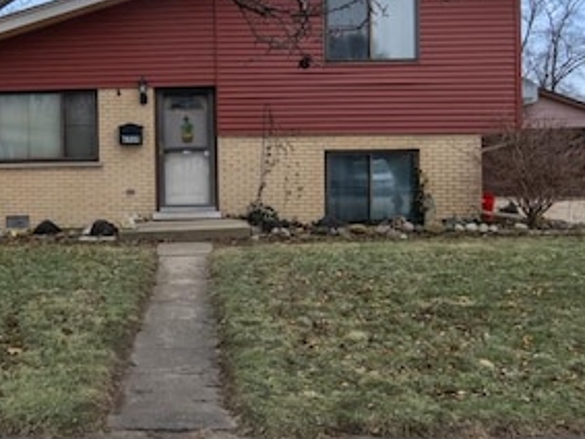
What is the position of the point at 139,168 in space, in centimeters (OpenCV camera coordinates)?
(-253, -84, 1374)

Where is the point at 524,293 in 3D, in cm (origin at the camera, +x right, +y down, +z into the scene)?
(206, 65, 806)

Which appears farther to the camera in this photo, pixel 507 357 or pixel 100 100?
pixel 100 100

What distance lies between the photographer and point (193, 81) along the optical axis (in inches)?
545

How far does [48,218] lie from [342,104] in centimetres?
522

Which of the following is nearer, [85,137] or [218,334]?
[218,334]

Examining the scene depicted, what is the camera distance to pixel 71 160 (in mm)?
13686

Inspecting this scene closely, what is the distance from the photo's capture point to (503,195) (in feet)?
47.8

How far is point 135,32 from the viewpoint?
13.6 m

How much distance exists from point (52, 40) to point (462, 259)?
7.55 m

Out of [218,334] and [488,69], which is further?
[488,69]

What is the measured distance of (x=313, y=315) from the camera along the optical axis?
7.06 m

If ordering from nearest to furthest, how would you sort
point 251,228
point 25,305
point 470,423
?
point 470,423, point 25,305, point 251,228

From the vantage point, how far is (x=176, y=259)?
10.7m

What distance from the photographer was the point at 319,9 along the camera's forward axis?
5.94 m

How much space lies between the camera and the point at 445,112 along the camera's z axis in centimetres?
1433

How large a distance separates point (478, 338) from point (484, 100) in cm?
866

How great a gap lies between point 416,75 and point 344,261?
17.5 feet

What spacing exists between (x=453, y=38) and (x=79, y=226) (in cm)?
688

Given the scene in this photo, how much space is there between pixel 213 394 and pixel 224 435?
28.8 inches

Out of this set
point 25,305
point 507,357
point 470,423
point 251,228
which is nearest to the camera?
point 470,423

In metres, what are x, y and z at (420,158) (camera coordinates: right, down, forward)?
(2.08, -1.02, 14.37)

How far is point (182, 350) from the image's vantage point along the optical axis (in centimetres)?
623
